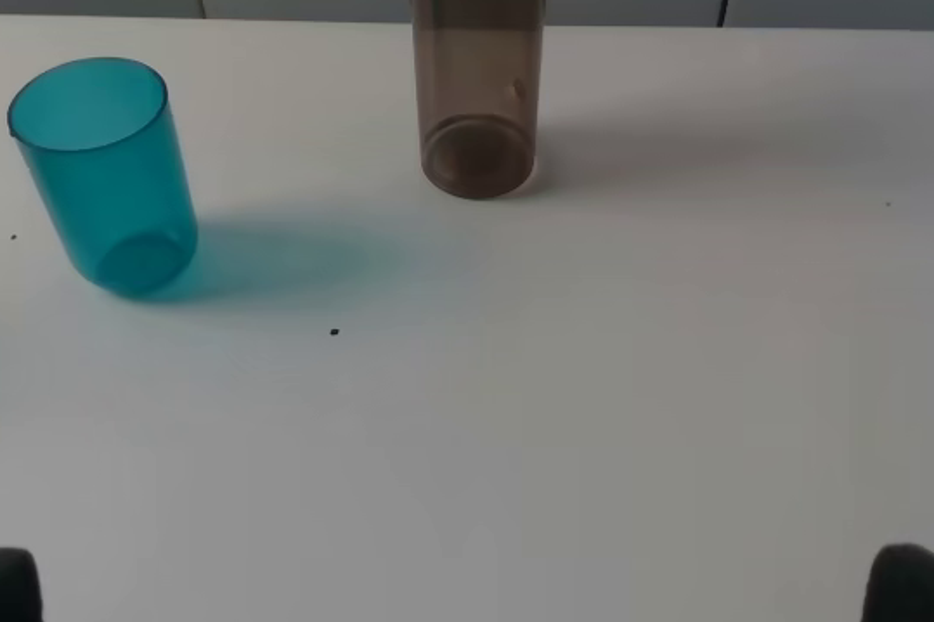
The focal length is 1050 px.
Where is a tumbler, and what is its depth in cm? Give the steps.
Location: (104, 175)
Edge pixels: (41, 193), (183, 161)
Size in pixels = √((183 - 41)² + (193 - 161)²) = 146 px
Actual size ≈ 5.9 cm
Depth = focal length · actual size / size in pixels = 1050 · 5.9 / 146 = 42.4 cm
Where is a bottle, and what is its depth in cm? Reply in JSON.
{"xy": [479, 49], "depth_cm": 45.3}
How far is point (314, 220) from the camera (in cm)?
51.0
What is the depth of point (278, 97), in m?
0.581
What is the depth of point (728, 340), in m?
0.451
